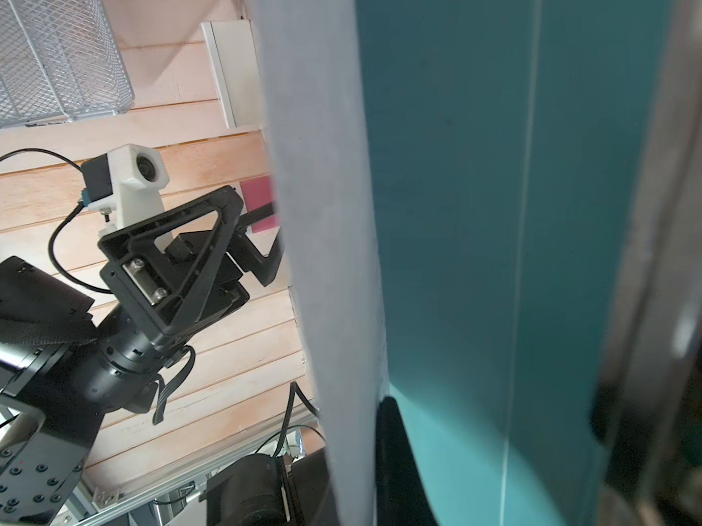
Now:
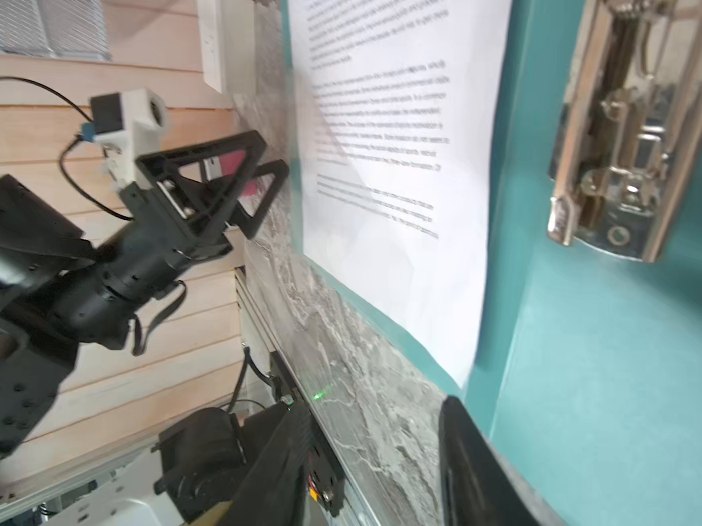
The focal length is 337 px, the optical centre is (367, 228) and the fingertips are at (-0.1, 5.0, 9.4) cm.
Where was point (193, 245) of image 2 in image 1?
[167, 333]
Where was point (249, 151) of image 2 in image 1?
[222, 212]
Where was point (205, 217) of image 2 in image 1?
[177, 299]
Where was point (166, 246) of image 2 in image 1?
[142, 337]
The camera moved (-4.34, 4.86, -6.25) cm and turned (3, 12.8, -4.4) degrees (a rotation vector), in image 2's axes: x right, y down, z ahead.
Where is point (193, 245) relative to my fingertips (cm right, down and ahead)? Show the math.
Same point in image 1: (167, 333)
Lens distortion: small
Without the rotation = (167, 333) rotated by (-3, -12.8, 4.4) degrees = (31, 353)
Shift in x = 31 − 193 = -162 px
Pixels from centre = 31 − 367 = -336 px
Depth = (focal length × move right − pixels from centre × move ahead) ÷ shift = (337 × (-4.34) − (-336) × (-6.25)) ÷ (-162) = (-1462.58 − 2100) ÷ (-162) = -3562.58 ÷ (-162) = 22.0 cm
Right of the camera = (x − centre x) × depth ÷ focal length = (193 − 367) × 22.0 ÷ 337 = -11.4 cm
Down from the camera = (y − centre y) × depth ÷ focal length = (245 − 228) × 22.0 ÷ 337 = 1.1 cm
From the fingertips = (right, down, depth) − fingertips = (-11.4, 1.1, 22.0) − (-0.1, 5.0, 9.4) = (-11.3, -3.9, 12.6) cm
Between the fingers? no
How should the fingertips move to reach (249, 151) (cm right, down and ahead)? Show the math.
Same point in image 1: (222, 212)
Lens distortion: small
Without the rotation = (222, 212) rotated by (-3, -12.8, 4.4) degrees = (123, 213)
Shift in x = 123 − 249 = -126 px
Pixels from centre = 123 − 367 = -244 px
Depth = (focal length × move right − pixels from centre × move ahead) ÷ shift = (337 × (-4.34) − (-244) × (-6.25)) ÷ (-126) = (-1462.58 − 1525) ÷ (-126) = -2987.58 ÷ (-126) = 23.7 cm
Right of the camera ≈ -8.3 cm
Down from the camera ≈ -5.0 cm
From the fingertips = (right, down, depth) − fingertips = (-8.3, -5.0, 23.7) − (-0.1, 5.0, 9.4) = (-8.2, -10.0, 14.3) cm
Between the fingers? no
